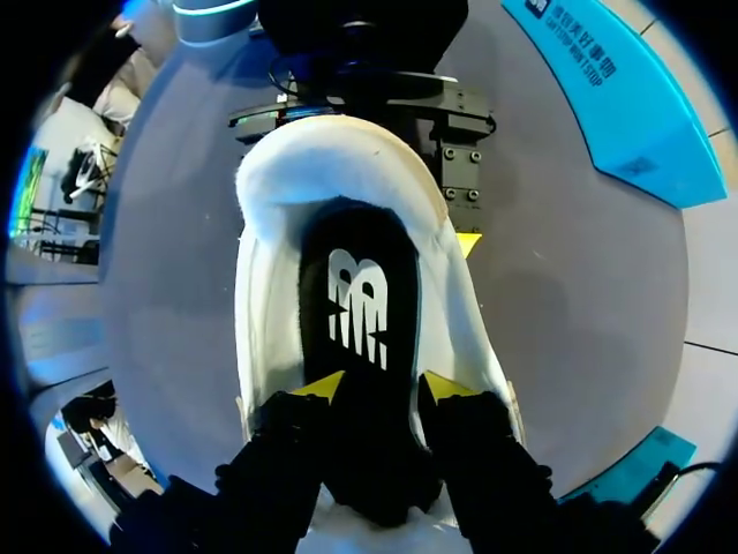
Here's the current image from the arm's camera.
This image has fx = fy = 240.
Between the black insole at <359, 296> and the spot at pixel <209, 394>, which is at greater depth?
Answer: The spot at pixel <209, 394>.
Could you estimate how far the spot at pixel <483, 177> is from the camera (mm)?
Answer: Roughly 156 mm.
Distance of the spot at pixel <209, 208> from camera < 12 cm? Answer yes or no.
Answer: No.
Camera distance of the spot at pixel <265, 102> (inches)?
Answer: Roughly 6.1 in.
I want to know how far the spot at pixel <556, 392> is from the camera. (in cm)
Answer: Roughly 15.8 cm.
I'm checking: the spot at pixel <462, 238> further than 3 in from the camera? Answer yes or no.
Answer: Yes.
